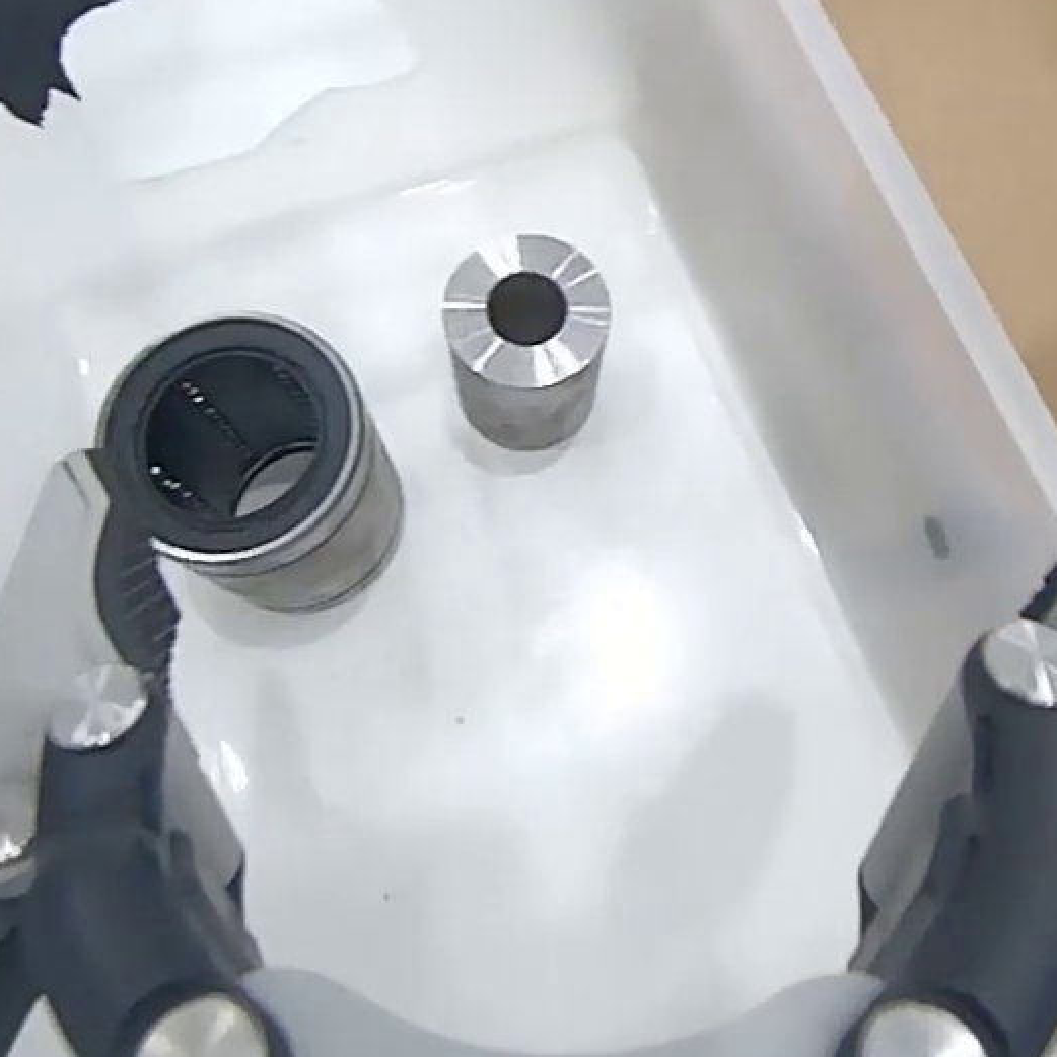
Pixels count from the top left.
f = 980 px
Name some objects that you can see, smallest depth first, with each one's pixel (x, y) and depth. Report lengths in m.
1. silver metal cylinder: [526, 317]; 0.222 m
2. silver metal cylinder: [250, 455]; 0.229 m

